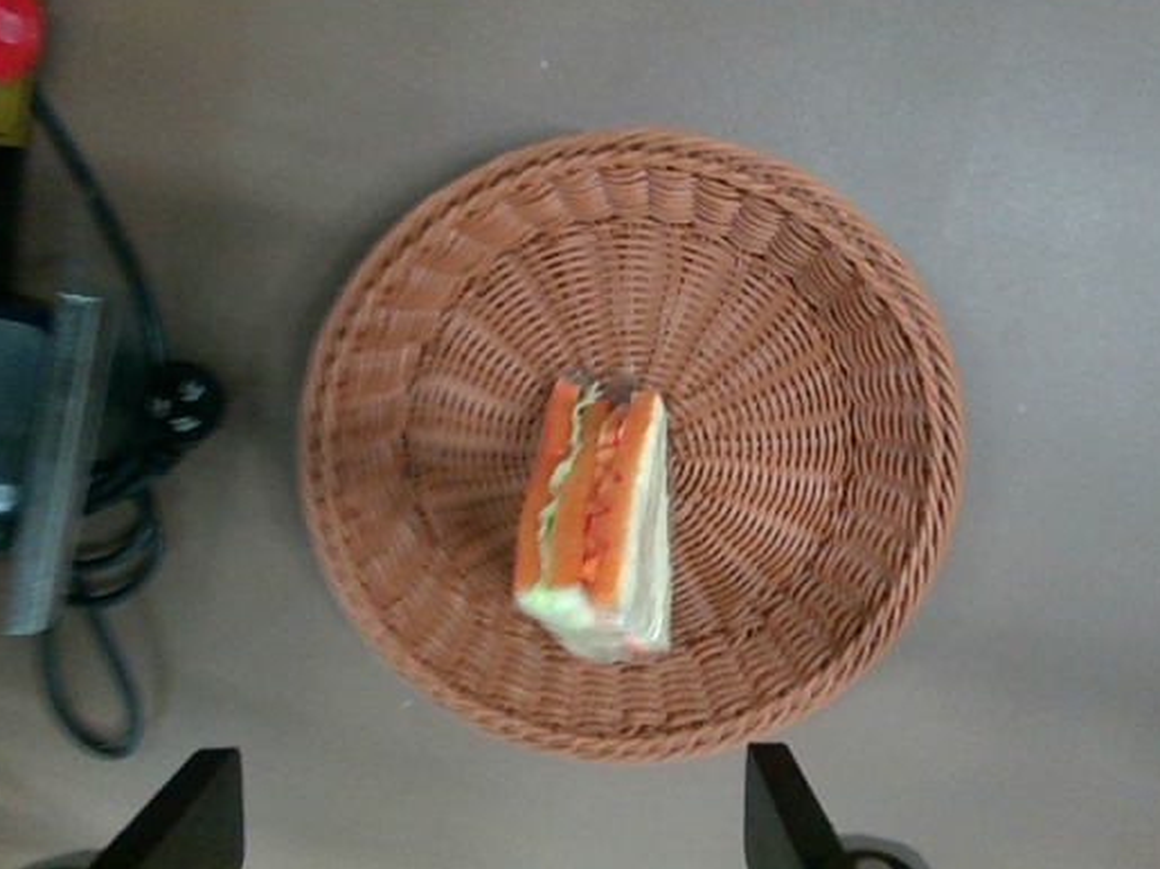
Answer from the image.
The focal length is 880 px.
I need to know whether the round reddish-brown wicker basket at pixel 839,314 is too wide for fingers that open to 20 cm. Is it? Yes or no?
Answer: Yes.
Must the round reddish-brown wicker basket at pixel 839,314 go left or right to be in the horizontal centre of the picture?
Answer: Left.
